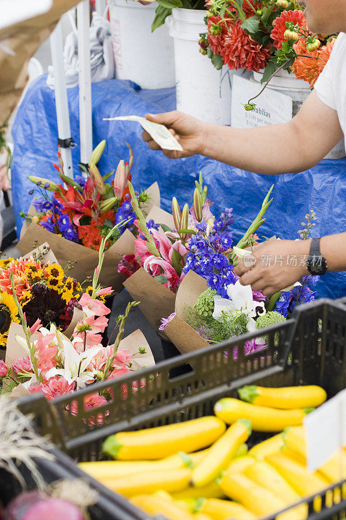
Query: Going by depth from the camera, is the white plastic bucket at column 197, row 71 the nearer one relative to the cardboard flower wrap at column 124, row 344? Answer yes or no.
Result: No
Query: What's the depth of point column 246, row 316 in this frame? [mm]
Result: 1835 millimeters
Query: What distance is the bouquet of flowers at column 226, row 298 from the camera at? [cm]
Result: 183.9 centimeters
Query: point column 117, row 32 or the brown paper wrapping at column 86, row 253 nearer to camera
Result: The brown paper wrapping at column 86, row 253
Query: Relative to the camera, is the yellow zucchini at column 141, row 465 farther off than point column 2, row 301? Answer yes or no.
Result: No
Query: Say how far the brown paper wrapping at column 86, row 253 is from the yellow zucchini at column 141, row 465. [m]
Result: 0.955 meters
